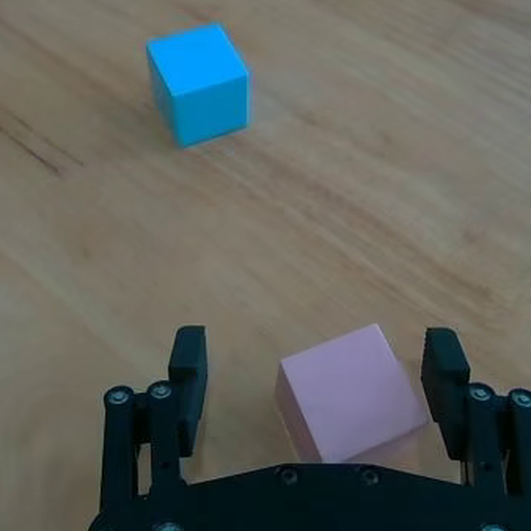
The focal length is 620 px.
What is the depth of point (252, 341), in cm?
19.9
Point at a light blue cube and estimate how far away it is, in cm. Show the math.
Location: (198, 71)
Endpoints: (187, 32), (214, 137)
Span in pixels = √((214 - 187)² + (137 - 32)²) = 108 px
True span ≈ 4.1 cm
Distance from the camera = focal length · true span / span in pixels = 620 · 4.1 / 108 = 23.5 cm
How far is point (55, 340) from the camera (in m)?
0.196
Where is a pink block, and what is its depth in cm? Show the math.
Location: (349, 401)
Endpoints: (324, 343), (369, 449)
Span in pixels = √((369 - 324)² + (449 - 343)²) = 115 px
True span ≈ 2.8 cm
Distance from the camera = focal length · true span / span in pixels = 620 · 2.8 / 115 = 15.1 cm
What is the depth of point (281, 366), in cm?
16.4
